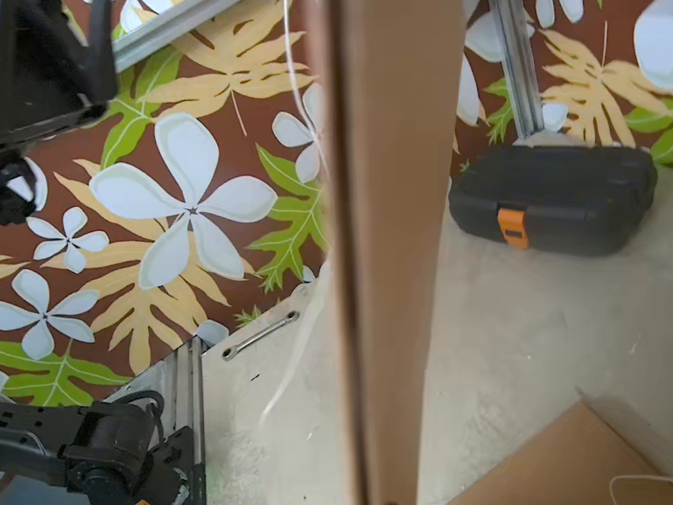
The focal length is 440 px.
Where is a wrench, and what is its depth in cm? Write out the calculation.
Position in the image: (233, 350)
Edges: (222, 358), (297, 312)
Size in the image = sqrt((297 - 222)^2 + (358 - 312)^2) = 88 px
Actual size ≈ 14.1 cm
Depth = focal length * actual size / size in the image = 440 * 14.1 / 88 = 70.5 cm
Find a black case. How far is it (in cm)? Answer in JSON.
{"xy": [582, 191], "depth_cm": 52.9}
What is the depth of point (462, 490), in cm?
41.4
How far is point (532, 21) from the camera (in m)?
0.725
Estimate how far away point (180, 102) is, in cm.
63.3
